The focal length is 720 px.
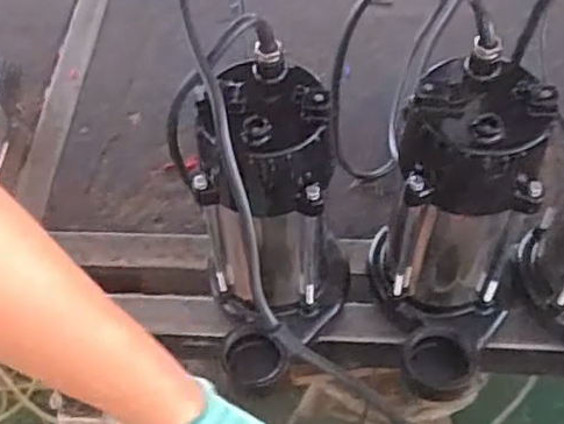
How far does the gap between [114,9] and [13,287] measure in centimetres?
58.0

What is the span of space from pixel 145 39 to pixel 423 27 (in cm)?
31.5

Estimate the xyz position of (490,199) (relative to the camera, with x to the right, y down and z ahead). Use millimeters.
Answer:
(135, -8, 476)

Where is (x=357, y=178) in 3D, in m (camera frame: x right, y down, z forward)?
(0.073, -0.032, 0.699)

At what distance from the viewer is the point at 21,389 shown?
138.8 cm

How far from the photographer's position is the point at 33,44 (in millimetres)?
802

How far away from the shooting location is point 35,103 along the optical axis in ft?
2.657

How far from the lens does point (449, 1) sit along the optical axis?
709 mm

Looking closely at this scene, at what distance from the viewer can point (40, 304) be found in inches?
15.13

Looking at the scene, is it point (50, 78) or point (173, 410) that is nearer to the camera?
point (173, 410)

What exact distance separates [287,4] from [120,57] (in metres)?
0.205

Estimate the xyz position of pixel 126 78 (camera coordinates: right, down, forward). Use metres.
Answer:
(-0.174, -0.149, 0.804)

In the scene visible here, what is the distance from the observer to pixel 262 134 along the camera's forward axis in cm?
44.3

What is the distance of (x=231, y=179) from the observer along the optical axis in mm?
450

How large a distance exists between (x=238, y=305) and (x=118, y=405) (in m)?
0.200

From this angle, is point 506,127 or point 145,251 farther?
point 145,251

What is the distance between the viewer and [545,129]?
440 millimetres

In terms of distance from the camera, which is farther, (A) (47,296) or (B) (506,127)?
(B) (506,127)

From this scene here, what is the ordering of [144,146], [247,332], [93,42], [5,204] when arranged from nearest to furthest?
[5,204], [247,332], [144,146], [93,42]

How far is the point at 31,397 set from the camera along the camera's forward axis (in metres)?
1.378

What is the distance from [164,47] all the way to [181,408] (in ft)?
1.647

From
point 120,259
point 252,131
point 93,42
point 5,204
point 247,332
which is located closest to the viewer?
point 5,204

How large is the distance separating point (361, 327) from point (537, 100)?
0.257 m
